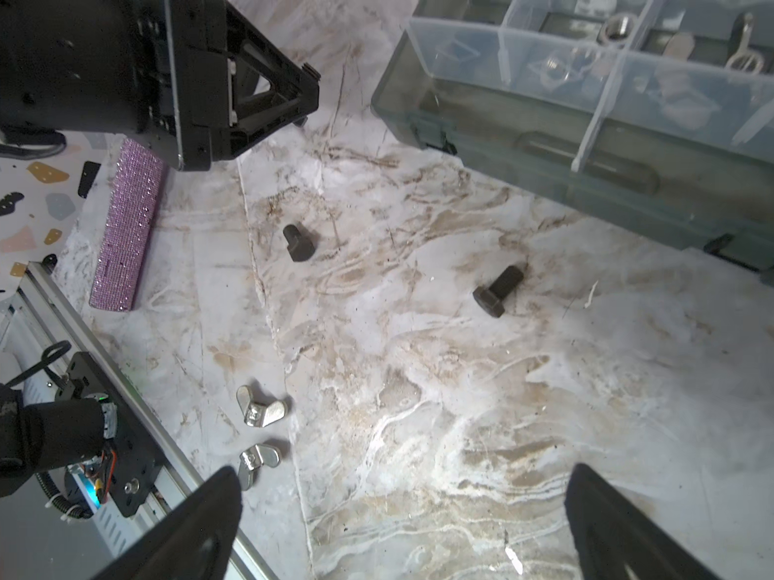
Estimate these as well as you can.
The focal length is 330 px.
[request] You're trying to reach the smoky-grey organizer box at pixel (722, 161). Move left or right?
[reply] Right.
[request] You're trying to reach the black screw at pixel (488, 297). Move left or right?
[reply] Right.
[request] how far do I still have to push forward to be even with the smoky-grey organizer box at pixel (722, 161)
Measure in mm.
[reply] 152 mm.
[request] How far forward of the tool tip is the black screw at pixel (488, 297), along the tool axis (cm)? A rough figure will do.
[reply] 14 cm.
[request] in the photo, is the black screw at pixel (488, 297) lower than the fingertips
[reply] No.
